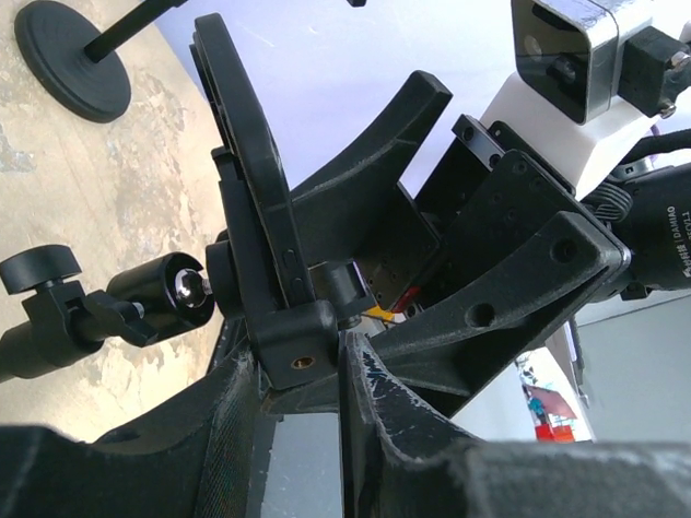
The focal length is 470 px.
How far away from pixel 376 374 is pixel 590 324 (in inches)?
134.67

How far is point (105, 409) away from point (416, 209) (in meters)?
0.276

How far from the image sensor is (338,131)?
0.746m

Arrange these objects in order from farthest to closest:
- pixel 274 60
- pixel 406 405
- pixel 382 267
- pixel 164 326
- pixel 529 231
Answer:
pixel 274 60
pixel 382 267
pixel 529 231
pixel 164 326
pixel 406 405

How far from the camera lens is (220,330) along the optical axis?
0.509 m

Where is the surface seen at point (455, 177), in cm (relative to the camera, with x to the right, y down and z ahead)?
(5.0, -3.7, 21.6)

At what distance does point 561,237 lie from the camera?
149mm

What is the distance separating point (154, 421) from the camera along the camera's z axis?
8.2 centimetres

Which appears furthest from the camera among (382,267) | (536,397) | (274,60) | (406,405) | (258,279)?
(536,397)

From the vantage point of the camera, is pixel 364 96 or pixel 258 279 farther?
pixel 364 96

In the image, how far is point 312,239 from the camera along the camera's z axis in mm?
226

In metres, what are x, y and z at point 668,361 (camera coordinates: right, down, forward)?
(1.845, 0.584, 2.707)

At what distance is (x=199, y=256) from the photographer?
1.701 ft

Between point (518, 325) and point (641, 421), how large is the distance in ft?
9.725

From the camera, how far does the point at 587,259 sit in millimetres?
143

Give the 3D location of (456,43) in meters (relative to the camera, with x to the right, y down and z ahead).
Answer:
(0.154, -0.300, 0.658)

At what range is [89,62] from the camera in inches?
16.88

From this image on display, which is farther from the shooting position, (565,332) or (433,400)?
(565,332)

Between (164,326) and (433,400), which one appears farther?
(433,400)

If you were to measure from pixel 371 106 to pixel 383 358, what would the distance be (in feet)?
2.035

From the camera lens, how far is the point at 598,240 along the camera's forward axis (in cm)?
14.5

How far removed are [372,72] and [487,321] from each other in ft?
1.992

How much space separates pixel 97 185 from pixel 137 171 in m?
0.062
